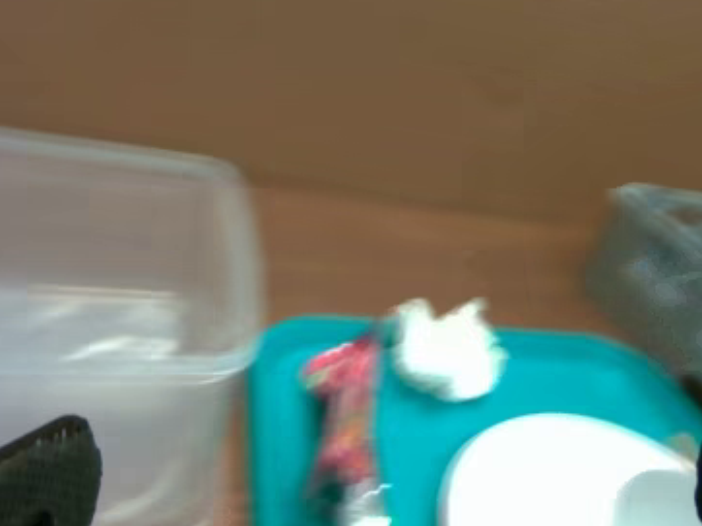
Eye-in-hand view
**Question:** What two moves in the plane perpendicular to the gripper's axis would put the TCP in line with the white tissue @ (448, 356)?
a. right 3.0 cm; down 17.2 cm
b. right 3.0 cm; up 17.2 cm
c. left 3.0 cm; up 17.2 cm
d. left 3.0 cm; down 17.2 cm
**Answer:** a

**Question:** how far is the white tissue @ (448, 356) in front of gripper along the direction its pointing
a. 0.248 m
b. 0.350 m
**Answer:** a

